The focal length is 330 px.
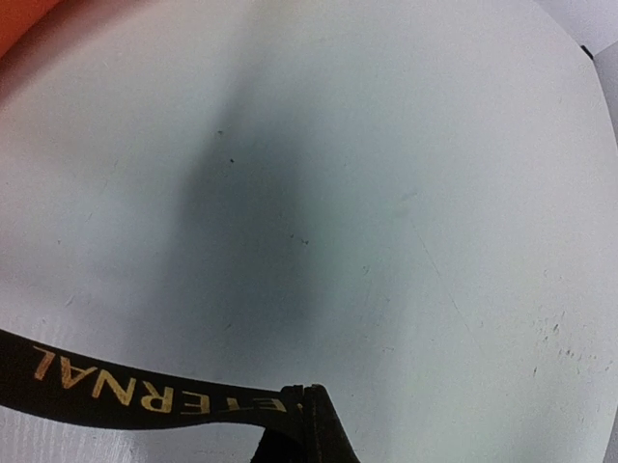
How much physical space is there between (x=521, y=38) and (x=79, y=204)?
0.363m

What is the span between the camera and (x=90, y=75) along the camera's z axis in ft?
0.375

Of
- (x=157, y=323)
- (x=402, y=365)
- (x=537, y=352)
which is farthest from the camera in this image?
(x=537, y=352)

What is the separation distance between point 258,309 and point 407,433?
3.35 inches

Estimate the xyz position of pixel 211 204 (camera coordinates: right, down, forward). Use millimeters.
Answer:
(-33, -10, 119)

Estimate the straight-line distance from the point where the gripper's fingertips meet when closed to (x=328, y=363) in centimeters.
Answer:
2.6

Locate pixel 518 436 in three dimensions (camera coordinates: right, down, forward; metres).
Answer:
(0.123, 0.116, 0.137)

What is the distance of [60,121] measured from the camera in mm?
107

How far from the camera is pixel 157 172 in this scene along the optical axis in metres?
0.115

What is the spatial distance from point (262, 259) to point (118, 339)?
6.0 cm

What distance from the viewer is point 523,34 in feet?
0.776

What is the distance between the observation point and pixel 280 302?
0.118 metres

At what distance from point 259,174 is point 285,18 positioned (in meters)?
0.092

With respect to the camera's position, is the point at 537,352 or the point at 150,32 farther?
the point at 537,352

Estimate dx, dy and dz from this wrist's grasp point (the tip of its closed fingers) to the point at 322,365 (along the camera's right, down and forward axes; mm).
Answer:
(5, -2, 23)

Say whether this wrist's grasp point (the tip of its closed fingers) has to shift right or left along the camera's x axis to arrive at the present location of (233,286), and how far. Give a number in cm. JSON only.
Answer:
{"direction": "left", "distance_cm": 2.7}

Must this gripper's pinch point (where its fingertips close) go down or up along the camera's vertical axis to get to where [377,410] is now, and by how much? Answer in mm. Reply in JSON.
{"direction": "down", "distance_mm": 21}

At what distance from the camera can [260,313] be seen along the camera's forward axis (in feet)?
0.379

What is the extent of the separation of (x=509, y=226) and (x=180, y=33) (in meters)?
0.198

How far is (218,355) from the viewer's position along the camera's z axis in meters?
0.108

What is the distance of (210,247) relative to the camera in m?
0.116

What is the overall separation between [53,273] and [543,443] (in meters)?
0.272

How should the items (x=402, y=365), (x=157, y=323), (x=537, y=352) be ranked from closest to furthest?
(x=157, y=323)
(x=402, y=365)
(x=537, y=352)

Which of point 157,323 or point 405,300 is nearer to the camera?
point 157,323

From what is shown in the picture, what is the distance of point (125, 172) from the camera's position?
11.2 centimetres

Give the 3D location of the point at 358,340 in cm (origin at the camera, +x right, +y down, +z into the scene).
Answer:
(2.2, 4.2, 12.4)

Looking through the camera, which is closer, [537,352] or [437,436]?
[437,436]
